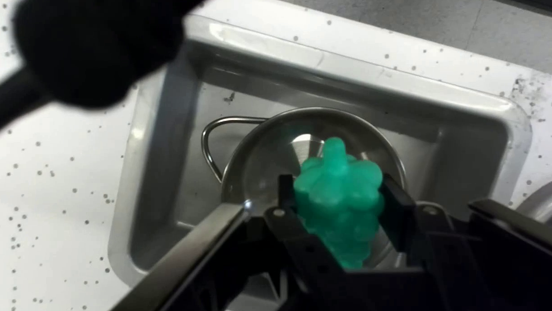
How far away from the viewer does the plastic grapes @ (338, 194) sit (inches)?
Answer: 5.4 inches
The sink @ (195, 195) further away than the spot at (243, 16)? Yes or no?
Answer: Yes
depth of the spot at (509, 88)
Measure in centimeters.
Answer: 20.3 centimeters
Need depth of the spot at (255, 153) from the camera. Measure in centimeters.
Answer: 23.3 centimeters
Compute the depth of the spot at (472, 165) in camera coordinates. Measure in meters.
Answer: 0.231 meters
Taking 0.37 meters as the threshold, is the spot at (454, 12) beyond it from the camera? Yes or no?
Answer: Yes
